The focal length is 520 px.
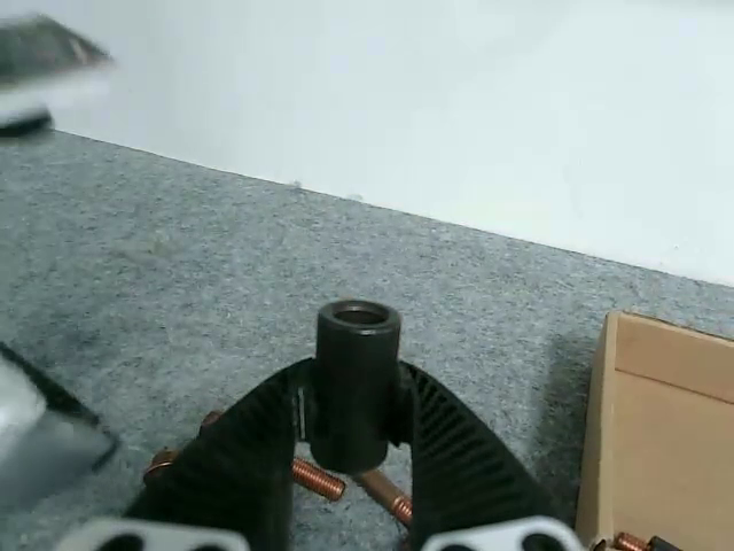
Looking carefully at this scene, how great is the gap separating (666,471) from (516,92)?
27.9cm

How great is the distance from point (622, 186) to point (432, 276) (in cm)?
16.6

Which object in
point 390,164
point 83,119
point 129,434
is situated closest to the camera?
point 129,434

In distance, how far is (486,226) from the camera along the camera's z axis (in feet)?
1.506

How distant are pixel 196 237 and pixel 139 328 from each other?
4.47 inches

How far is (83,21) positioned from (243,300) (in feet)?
1.157

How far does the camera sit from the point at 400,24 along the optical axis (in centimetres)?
40.0

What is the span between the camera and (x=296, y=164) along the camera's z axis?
49.1 centimetres

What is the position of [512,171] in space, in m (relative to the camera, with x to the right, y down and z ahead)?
(0.109, -0.086, 0.428)

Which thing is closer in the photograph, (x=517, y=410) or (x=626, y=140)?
(x=517, y=410)

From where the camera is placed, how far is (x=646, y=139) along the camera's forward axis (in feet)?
1.265

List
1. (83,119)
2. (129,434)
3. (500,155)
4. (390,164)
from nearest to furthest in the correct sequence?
1. (129,434)
2. (500,155)
3. (390,164)
4. (83,119)

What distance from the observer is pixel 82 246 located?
0.383 metres

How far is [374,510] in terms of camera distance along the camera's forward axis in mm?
226

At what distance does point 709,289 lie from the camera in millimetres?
407

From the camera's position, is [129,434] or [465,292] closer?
[129,434]

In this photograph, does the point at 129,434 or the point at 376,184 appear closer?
the point at 129,434

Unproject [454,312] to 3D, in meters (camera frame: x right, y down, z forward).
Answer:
(0.051, 0.025, 0.353)

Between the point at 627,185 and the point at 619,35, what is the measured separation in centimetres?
11.0

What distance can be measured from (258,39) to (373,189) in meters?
0.160

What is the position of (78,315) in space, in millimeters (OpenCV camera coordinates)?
(-185, 24, 319)

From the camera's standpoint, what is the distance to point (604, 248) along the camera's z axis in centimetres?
43.5

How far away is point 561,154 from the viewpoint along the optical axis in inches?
16.13
